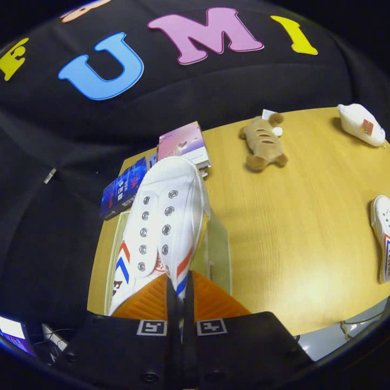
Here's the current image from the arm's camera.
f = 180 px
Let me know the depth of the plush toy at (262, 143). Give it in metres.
~0.452 metres.
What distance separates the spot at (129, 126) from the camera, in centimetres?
~70.6 centimetres.
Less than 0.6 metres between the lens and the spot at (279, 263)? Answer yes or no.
Yes.
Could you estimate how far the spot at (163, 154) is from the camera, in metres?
~0.548 metres.
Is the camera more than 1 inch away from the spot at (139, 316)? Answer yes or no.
Yes.
